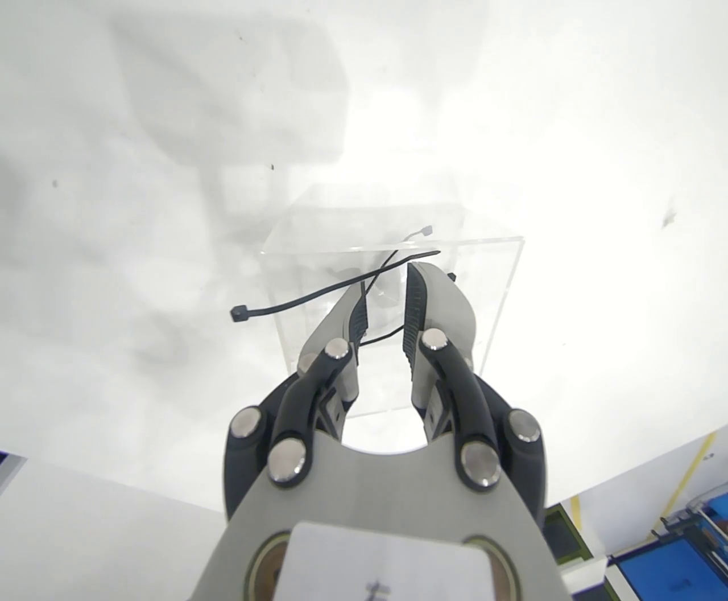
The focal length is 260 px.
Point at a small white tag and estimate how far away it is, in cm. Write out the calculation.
Location: (330, 562)
Endpoints: (284, 561), (489, 561)
Size in the image = 489 - 284 = 205 px
Real size ≈ 3.4 cm
Depth = focal length * real size / size in the image = 260 * 3.4 / 205 = 4.3 cm
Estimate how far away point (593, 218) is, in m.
0.148
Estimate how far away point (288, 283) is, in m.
0.131
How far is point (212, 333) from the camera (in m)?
0.137
